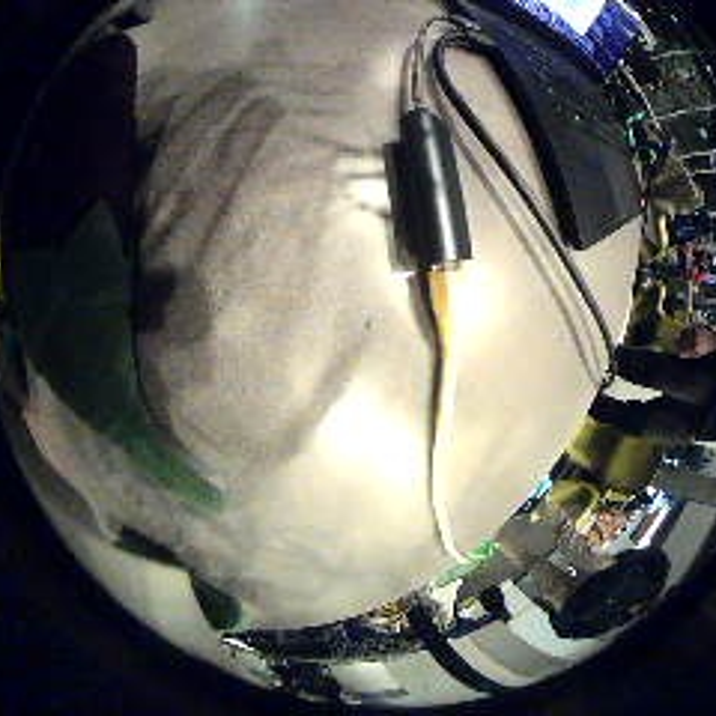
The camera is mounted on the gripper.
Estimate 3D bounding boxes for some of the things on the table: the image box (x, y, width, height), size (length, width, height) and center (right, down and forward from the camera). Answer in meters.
black cylindrical adapter: [400, 107, 71, 161]; [0.062, 0.020, 0.020]; [0.025, -0.063, 0.066] m

